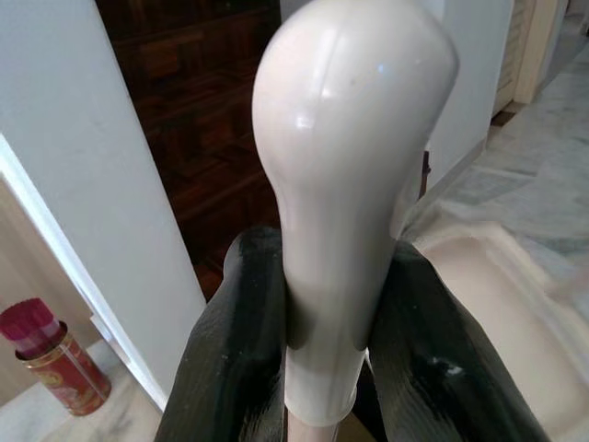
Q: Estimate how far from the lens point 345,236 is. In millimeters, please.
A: 62 mm
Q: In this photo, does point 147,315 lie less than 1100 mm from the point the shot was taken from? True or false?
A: True
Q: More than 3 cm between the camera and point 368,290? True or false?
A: True
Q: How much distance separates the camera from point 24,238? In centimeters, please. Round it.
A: 87 cm
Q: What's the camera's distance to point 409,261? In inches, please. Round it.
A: 3 in
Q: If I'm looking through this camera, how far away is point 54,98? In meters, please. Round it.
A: 0.42 m
